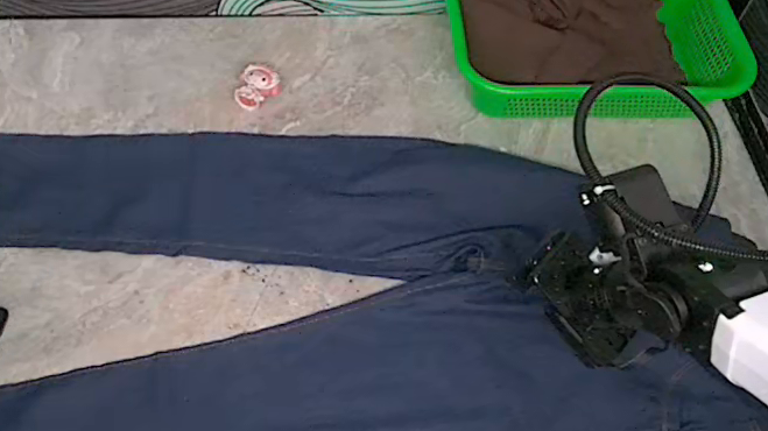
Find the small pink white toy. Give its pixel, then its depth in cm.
(259, 82), 113.1 cm
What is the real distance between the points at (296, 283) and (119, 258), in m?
0.209
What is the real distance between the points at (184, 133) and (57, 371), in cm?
34.0
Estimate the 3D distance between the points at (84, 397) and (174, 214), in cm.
23.4
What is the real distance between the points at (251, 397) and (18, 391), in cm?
24.4
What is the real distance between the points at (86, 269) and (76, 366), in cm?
12.0
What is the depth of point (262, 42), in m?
1.230
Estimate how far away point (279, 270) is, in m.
0.987
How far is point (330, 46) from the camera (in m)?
1.228
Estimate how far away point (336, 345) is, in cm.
92.2
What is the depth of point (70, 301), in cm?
96.1
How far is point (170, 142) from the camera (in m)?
1.111
